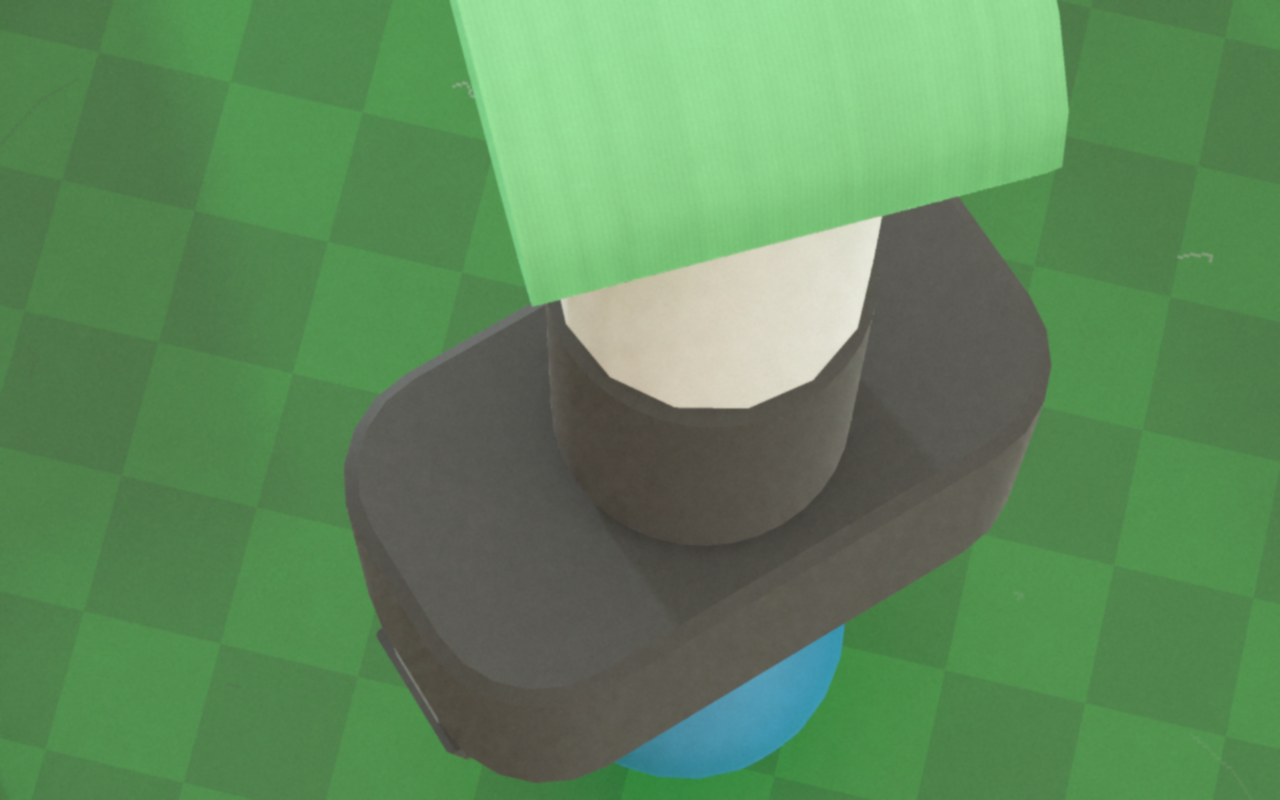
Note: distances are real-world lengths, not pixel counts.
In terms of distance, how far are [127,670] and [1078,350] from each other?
215mm

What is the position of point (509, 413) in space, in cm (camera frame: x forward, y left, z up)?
(44.1, 1.9, -0.2)

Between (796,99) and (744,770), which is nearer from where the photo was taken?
(796,99)

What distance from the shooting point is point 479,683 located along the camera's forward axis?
0.428 metres

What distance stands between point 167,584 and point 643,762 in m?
0.160

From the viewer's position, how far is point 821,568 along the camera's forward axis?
43.9cm

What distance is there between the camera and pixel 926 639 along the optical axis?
25.38 inches

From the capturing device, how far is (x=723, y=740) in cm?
52.0

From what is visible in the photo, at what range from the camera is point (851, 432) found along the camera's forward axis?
441mm

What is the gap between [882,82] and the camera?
30.4 centimetres

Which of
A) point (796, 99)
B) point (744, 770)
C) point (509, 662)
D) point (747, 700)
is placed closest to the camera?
point (796, 99)

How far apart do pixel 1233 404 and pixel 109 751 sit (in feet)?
0.824

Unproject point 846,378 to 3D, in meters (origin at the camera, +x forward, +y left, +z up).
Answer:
(0.395, -0.027, 0.003)

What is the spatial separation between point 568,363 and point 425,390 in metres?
0.054

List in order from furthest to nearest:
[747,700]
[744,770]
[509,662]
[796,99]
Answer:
[744,770], [747,700], [509,662], [796,99]

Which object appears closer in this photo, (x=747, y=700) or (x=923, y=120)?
(x=923, y=120)

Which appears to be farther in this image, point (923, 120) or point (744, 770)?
point (744, 770)

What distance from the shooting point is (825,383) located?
15.27 inches

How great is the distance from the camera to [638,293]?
0.355 meters

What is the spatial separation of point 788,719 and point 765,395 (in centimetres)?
15.3

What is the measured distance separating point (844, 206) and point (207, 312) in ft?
1.189

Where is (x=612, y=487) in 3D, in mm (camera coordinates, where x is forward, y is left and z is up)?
(420, 4, -12)

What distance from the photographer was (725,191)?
1.011 feet
